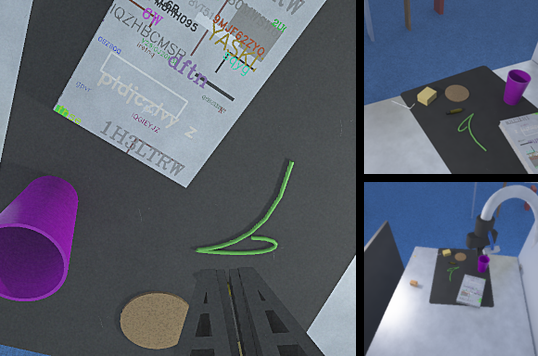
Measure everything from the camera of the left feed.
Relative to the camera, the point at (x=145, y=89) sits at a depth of 37.9 cm.
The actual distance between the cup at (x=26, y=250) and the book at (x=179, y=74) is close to 21.9 cm.
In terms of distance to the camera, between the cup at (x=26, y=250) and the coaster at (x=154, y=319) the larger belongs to the coaster.
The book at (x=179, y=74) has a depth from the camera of 37.4 cm.
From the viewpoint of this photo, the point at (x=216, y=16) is 35.5 cm away.
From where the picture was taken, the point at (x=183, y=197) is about 45.2 cm away.
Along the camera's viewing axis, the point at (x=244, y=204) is 45.8 cm out.
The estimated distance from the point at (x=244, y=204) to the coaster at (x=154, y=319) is 18.4 cm.
